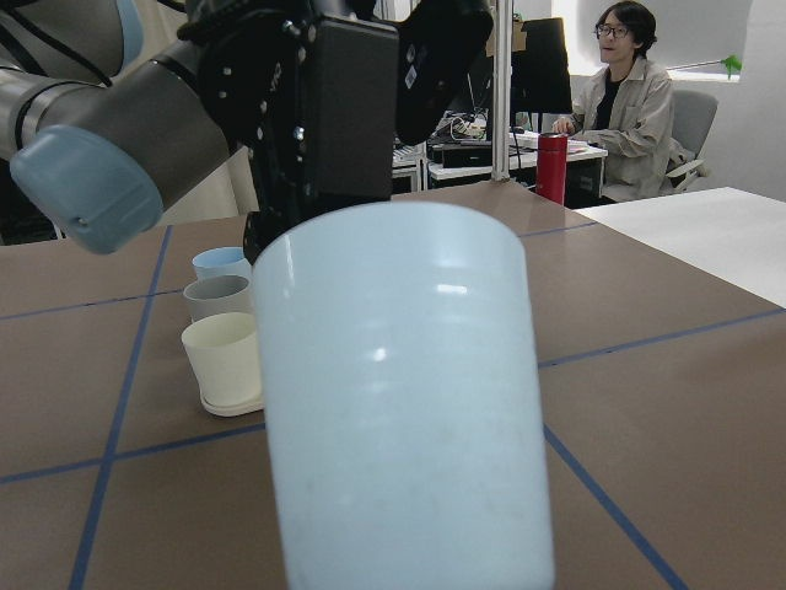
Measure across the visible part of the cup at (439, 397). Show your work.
Physical span ≈ 7.7 cm
Edge pixels: (266, 414), (538, 388)
Apparent span = √((538 − 266)² + (414 − 388)²) = 273 px
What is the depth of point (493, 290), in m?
0.15
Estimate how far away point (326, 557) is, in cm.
13.9
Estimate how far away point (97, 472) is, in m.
0.52
